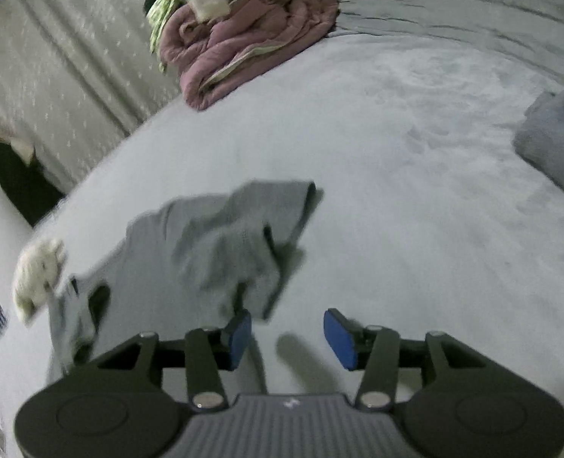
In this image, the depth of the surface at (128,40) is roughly 160 cm.
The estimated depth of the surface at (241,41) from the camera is 63 cm.
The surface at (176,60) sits 64 cm from the camera.
